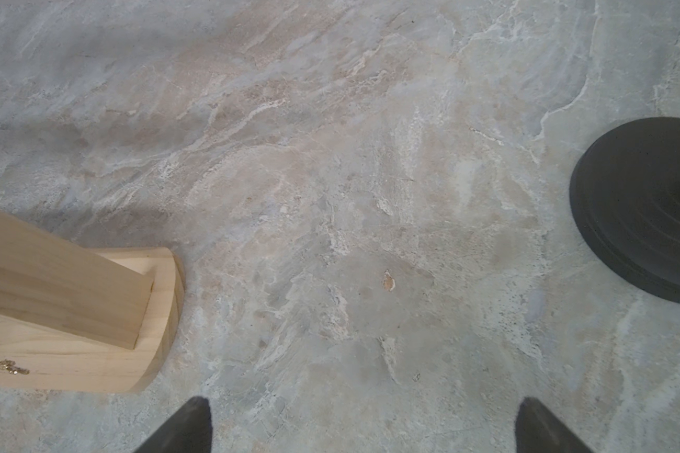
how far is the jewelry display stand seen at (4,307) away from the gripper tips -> The jewelry display stand seen at (4,307) is 0.163 metres away.
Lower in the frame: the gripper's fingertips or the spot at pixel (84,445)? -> The spot at pixel (84,445) is lower in the frame.
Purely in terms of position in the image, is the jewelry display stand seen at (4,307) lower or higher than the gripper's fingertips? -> The jewelry display stand seen at (4,307) is higher in the image.
